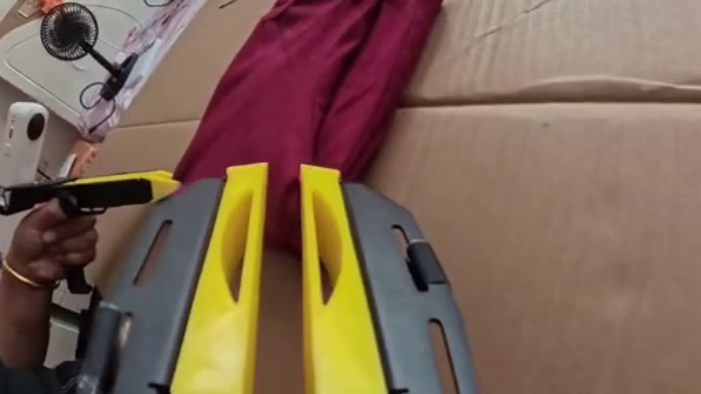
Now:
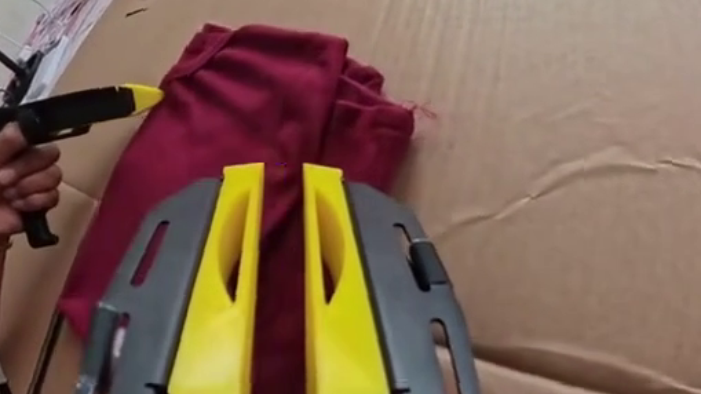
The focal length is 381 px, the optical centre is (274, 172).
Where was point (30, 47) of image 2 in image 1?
[125, 52]
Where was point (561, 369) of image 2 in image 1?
[563, 97]
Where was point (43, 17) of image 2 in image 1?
[135, 30]
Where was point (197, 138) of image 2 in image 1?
[289, 45]
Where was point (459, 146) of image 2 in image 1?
[474, 4]
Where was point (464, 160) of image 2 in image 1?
[478, 9]
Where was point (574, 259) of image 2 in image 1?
[558, 37]
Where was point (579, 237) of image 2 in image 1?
[559, 26]
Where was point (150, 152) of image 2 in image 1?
[250, 66]
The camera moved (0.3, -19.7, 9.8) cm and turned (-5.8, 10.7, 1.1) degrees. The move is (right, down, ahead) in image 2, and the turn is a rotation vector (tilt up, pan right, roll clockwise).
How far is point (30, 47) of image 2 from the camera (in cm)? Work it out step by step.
In image 1: (125, 52)
Lens distortion: too large to triangulate
Estimated depth ≈ 152.6 cm
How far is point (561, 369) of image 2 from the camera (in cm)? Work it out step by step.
In image 1: (563, 97)
Lens distortion: too large to triangulate
Estimated depth ≈ 16.5 cm
